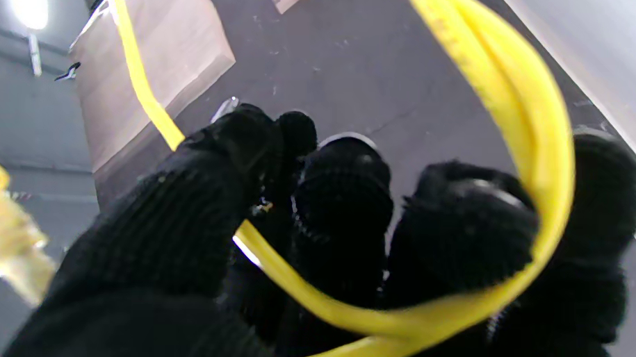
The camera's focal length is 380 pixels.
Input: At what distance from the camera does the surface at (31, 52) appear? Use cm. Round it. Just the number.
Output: 248
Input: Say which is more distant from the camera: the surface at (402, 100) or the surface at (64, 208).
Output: surface at (64, 208)
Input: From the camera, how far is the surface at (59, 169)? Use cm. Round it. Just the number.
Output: 236
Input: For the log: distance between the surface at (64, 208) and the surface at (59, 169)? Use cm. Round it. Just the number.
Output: 27
